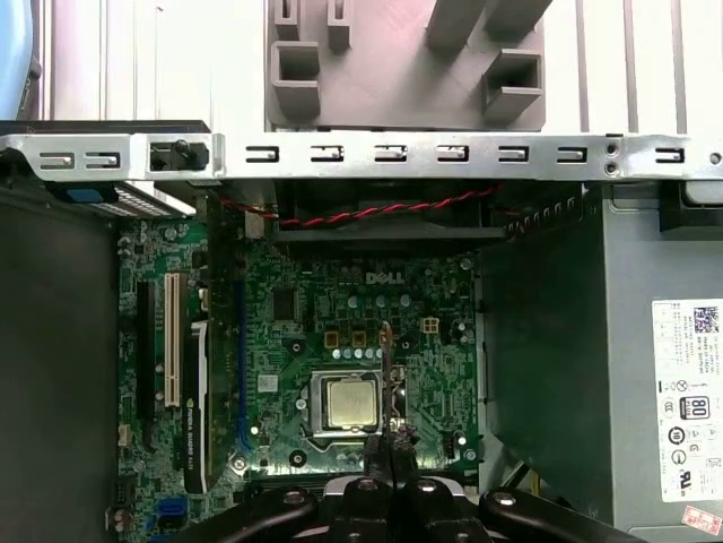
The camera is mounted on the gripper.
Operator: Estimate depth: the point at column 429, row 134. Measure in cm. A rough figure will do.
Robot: 16cm from the camera.
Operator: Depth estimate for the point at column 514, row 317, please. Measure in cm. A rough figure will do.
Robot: Maybe 27cm.
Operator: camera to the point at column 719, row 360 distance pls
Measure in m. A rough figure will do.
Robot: It's 0.17m away.
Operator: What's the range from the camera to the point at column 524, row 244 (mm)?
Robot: 250mm.
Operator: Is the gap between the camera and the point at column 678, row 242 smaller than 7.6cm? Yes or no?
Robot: no
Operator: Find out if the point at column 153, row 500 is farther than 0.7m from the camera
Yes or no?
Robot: no
